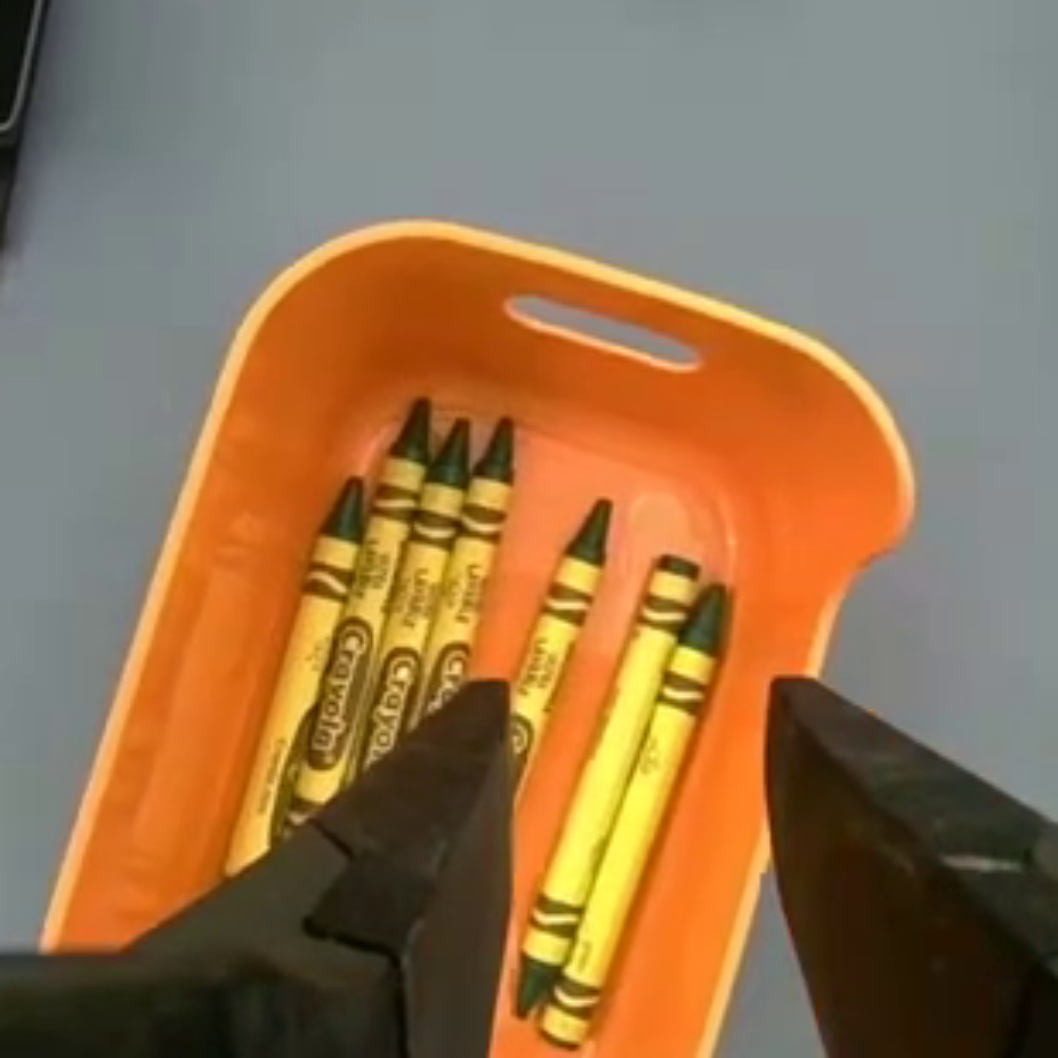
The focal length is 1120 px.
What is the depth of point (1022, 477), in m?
0.232
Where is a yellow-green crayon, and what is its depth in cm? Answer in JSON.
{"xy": [576, 998], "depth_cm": 21.0}
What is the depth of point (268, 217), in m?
0.226
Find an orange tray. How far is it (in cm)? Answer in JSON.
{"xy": [741, 450], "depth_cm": 20.6}
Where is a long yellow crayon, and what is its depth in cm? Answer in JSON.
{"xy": [484, 518], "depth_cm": 21.4}
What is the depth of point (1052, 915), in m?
0.062
